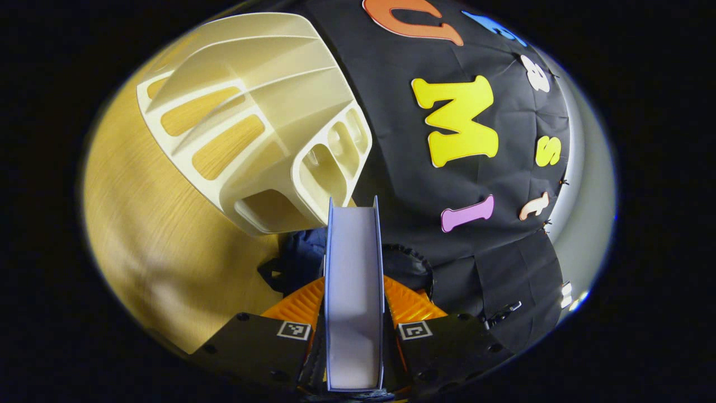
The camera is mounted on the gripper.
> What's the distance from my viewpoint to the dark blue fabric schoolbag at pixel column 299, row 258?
Close to 27 cm.
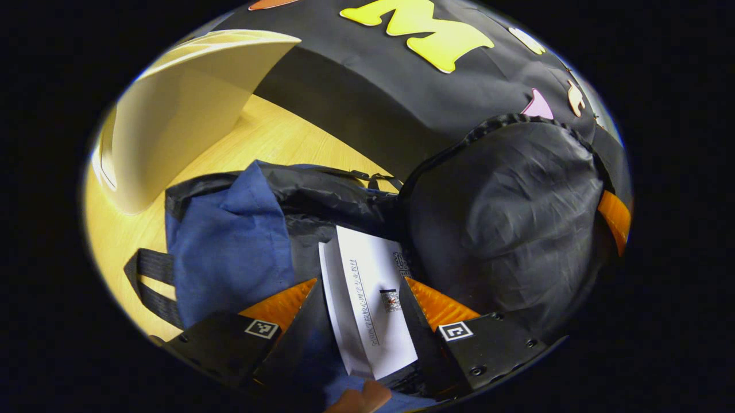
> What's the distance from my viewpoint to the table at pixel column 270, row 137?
Close to 26 cm.
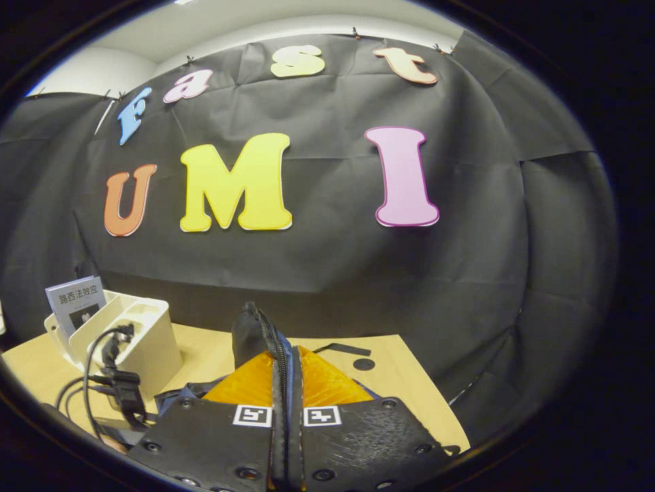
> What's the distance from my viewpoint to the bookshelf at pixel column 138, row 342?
Close to 25 cm.
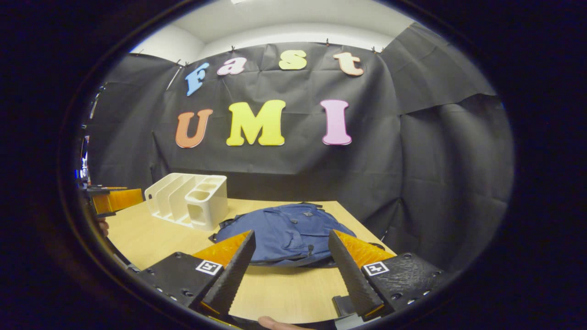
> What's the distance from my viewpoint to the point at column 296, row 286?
Close to 27 cm.
